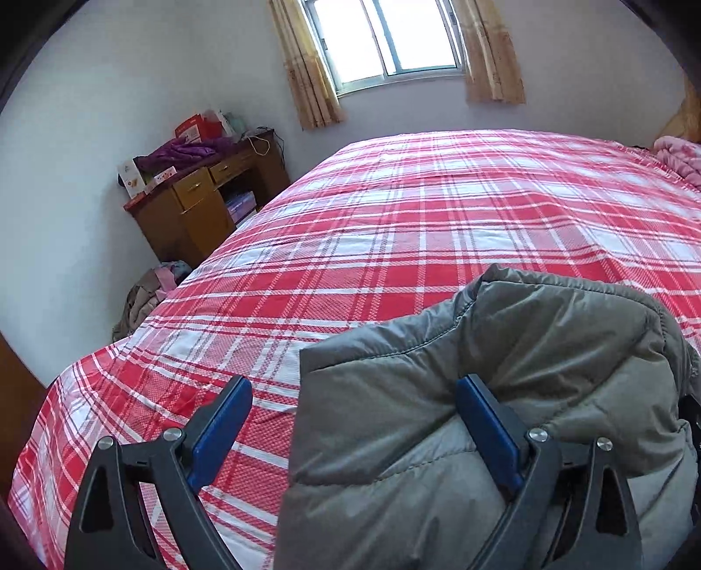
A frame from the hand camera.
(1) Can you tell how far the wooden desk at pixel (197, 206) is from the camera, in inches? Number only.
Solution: 50.8
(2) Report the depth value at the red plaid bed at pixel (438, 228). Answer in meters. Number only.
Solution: 0.315
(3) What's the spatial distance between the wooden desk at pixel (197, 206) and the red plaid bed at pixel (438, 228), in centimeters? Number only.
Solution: 146.5
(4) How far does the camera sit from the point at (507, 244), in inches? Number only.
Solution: 10.0
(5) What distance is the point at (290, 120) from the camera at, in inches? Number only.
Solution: 69.7
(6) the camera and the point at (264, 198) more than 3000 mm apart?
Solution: no
